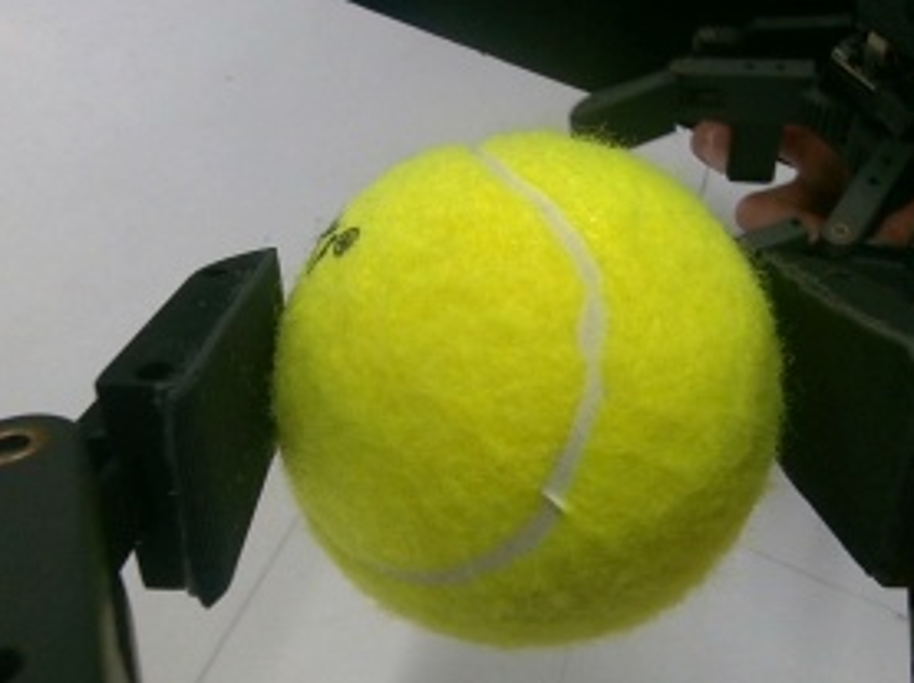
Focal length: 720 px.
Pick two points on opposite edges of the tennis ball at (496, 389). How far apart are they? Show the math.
Real size ≈ 6.4 cm
Endpoints: (275, 389), (780, 389)
Size in the image = 780 - 275 = 505 px
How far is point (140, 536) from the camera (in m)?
0.081
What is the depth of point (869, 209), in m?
0.209
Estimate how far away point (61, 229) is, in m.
0.278
